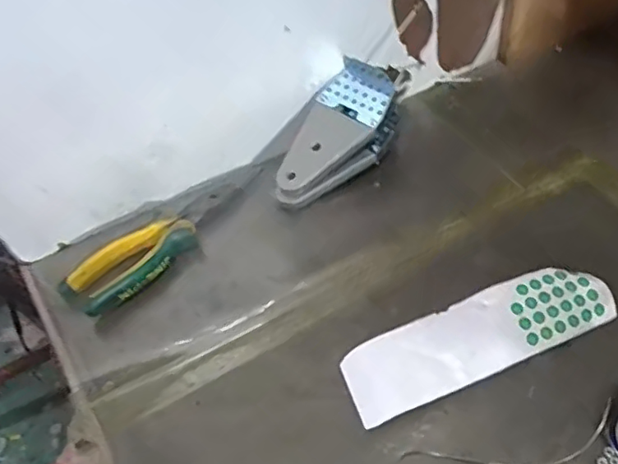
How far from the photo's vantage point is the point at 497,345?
419 millimetres

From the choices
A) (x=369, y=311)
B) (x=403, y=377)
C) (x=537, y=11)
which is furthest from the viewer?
(x=537, y=11)

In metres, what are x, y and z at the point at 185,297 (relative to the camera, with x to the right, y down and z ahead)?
(-0.100, 0.056, 0.508)

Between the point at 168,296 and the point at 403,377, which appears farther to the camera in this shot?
the point at 168,296

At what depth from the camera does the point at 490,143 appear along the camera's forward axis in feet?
1.941

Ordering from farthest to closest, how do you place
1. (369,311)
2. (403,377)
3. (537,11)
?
1. (537,11)
2. (369,311)
3. (403,377)

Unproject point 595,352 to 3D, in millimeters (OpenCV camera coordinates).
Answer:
(219, 92, 418)

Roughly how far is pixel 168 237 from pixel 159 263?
25 mm

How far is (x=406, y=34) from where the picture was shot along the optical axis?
1.999 feet

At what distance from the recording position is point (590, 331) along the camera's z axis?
1.403 ft

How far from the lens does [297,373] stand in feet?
1.436

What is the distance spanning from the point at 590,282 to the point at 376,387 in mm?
194

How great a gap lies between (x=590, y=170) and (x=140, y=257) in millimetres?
422

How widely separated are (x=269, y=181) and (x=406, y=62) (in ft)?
0.632

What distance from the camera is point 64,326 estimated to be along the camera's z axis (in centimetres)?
49.9

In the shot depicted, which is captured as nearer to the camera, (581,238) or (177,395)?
(177,395)

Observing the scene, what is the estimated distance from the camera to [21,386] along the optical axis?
53.63 inches

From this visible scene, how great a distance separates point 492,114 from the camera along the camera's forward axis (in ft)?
2.051

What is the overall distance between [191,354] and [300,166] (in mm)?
195

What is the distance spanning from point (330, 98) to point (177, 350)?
0.892 feet

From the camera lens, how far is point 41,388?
1.374m

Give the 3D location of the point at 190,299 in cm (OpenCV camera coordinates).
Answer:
(-9.6, 5.8, 50.6)

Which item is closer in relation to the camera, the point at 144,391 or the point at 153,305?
the point at 144,391
